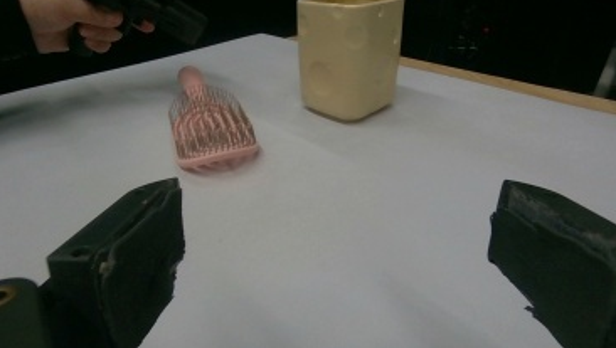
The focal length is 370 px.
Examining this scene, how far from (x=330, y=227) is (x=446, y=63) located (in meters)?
1.663

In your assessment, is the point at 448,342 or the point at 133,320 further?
the point at 448,342

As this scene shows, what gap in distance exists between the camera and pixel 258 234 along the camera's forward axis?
238 millimetres

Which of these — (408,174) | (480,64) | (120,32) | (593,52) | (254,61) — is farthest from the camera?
(480,64)

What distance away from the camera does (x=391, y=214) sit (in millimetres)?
251

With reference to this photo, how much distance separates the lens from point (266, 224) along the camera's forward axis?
0.247 metres

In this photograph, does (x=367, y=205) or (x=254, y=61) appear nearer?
(x=367, y=205)

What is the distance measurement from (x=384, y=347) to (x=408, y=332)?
0.048ft

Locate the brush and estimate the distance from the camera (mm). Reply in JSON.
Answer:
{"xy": [207, 128], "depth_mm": 336}

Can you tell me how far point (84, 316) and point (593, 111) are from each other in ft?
1.491

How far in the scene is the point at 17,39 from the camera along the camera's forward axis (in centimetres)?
36.0

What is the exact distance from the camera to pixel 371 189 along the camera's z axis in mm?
276

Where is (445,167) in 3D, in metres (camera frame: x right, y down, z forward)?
(0.110, -0.005, 0.297)

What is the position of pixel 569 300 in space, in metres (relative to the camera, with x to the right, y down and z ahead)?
(0.051, 0.024, 0.071)

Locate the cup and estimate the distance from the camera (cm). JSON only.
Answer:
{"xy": [352, 52], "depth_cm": 32.3}

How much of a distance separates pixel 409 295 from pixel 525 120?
25.8 centimetres

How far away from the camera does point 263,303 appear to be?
0.193 metres

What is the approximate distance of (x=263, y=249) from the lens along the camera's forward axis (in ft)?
0.743

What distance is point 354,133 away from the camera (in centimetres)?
35.1
